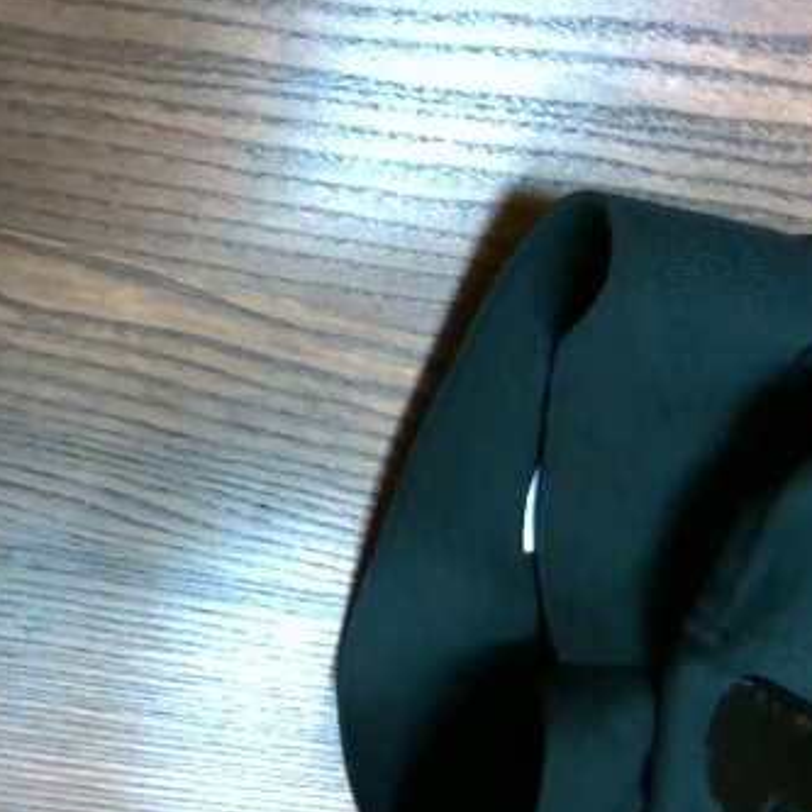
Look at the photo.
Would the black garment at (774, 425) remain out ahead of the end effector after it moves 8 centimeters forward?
Yes
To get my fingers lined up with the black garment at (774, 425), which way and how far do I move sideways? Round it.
Right 4 inches
